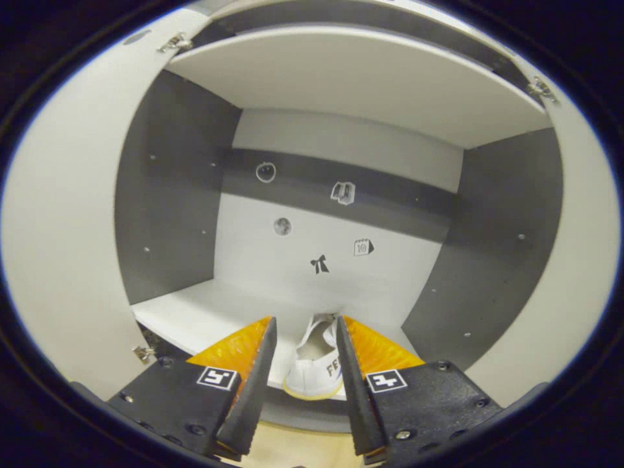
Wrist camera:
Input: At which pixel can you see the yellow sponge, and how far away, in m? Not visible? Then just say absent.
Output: absent
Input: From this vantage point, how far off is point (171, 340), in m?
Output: About 0.203 meters.
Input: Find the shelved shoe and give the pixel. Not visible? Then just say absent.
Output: (312, 367)
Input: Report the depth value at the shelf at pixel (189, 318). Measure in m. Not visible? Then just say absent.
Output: About 0.273 meters.
